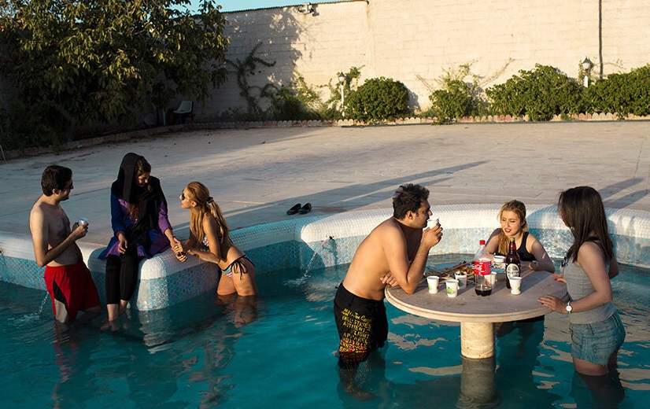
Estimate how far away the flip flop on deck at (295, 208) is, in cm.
844.5
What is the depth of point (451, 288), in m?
4.176
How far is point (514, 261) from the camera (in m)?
4.805
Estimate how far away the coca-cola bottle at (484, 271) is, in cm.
426.2
